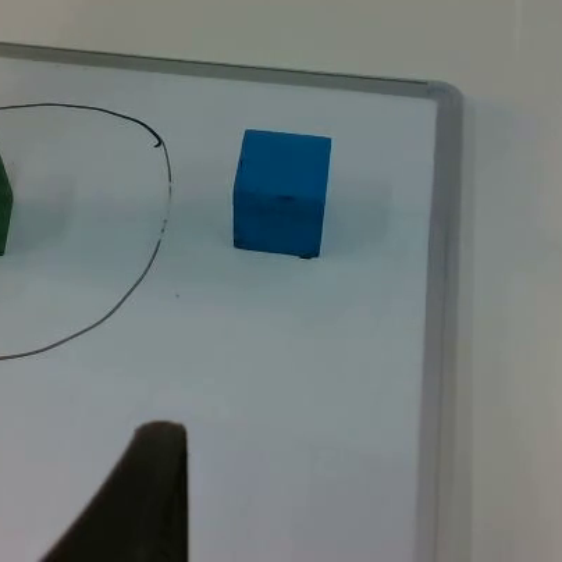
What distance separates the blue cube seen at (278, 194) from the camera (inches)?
approx. 17.3 inches
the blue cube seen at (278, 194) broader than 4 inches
no
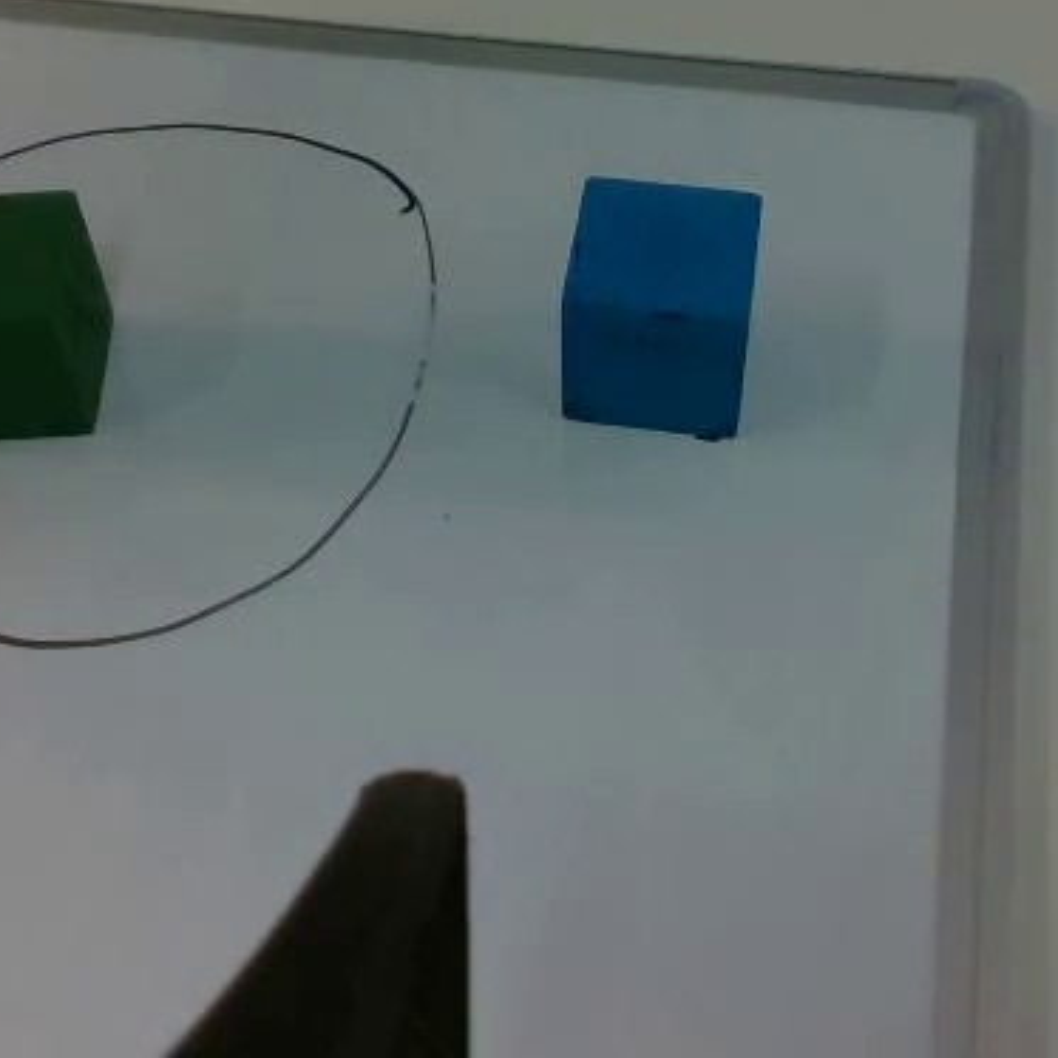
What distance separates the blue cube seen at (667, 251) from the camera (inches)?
approx. 17.7 inches
